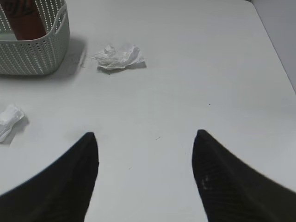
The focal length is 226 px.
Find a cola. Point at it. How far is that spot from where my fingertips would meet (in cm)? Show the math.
Where the fingertips would meet: at (146, 150), depth ≈ 12.1 cm
Cola: at (25, 18), depth ≈ 37.8 cm
Forward = object depth - fingertip depth = 37.8 - 12.1 = 25.7 cm
Right of the fingertips ≈ -20.3 cm
Down from the fingertips ≈ -16.5 cm
Distance = √(forward² + right² + down²) = √(25.7² + (-20.3)² + (-16.5)²) = 36.7 cm
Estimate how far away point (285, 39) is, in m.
0.476
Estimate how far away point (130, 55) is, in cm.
43.9
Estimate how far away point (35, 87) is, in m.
0.420
